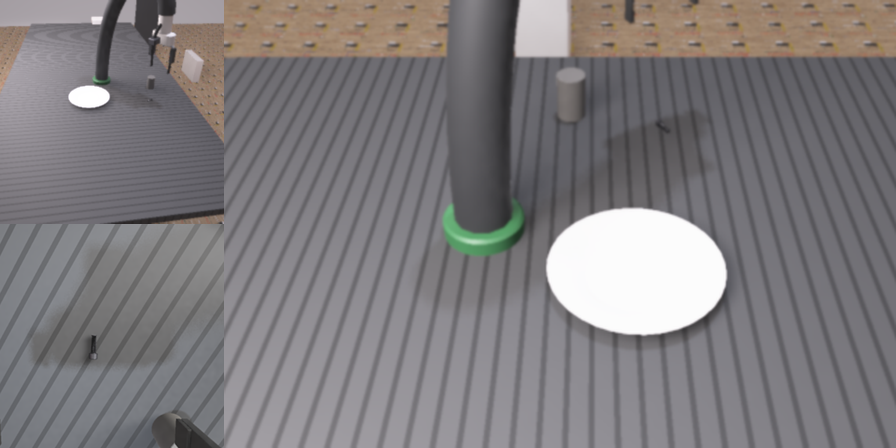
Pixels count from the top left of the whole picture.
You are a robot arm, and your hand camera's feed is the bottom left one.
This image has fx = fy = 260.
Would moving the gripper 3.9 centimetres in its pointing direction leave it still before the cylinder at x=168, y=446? Yes
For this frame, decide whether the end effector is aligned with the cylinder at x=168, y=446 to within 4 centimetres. No
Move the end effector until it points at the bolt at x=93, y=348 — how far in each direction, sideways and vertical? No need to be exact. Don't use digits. One centimetre right / three centimetres up
